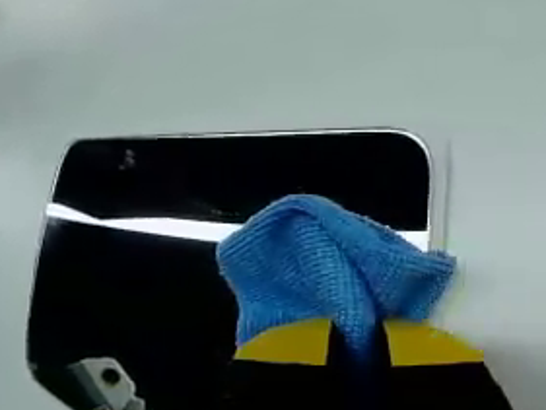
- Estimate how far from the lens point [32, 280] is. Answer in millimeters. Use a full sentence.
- Point [32, 280] is at a depth of 235 mm.
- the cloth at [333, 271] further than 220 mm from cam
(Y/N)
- N
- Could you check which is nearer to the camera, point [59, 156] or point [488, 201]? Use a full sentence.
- Of point [59, 156] and point [488, 201], nearest the camera position is point [488, 201].
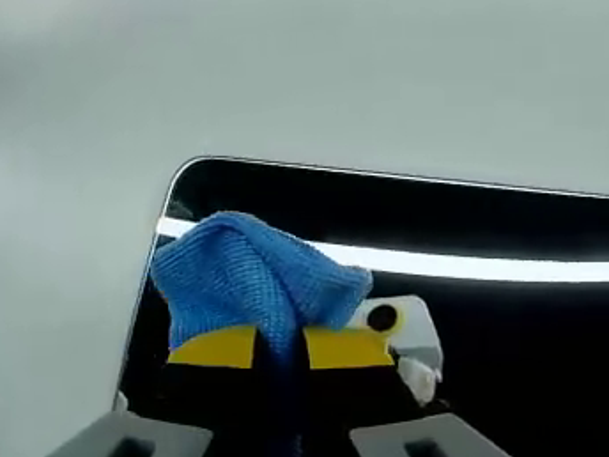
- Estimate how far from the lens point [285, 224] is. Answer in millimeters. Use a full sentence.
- Point [285, 224] is at a depth of 152 mm.
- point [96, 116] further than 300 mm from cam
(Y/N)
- N
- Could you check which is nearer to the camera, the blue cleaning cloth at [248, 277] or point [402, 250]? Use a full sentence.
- Of the blue cleaning cloth at [248, 277] and point [402, 250], nearest the camera position is the blue cleaning cloth at [248, 277].
